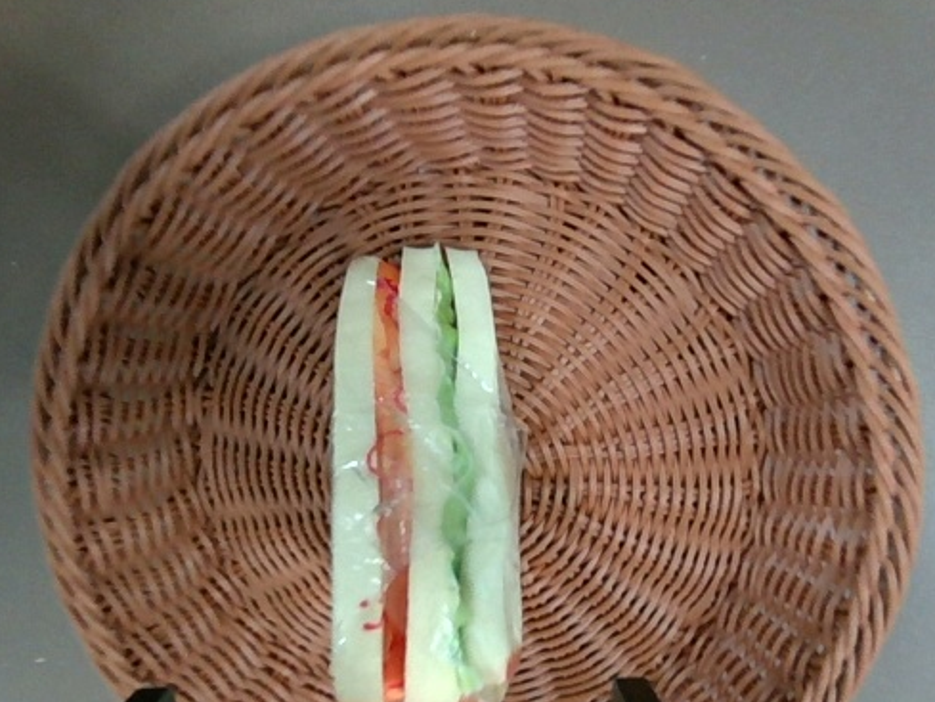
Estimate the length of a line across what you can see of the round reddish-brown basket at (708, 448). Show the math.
True size ≈ 29.3 cm
Opposite edges: (76, 625), (872, 260)
Apparent size = sqrt((872 - 76)^2 + (625 - 260)^2) = 876 px
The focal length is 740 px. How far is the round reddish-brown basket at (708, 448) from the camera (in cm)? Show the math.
Distance = focal length * true size / apparent size = 740 * 29.3 / 876 = 24.8 cm
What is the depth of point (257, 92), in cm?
22.2
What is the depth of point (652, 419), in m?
0.272
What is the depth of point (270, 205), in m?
0.256
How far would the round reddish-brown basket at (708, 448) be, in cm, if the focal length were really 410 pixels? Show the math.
Distance = focal length * true size / apparent size = 410 * 29.3 / 876 = 13.7 cm
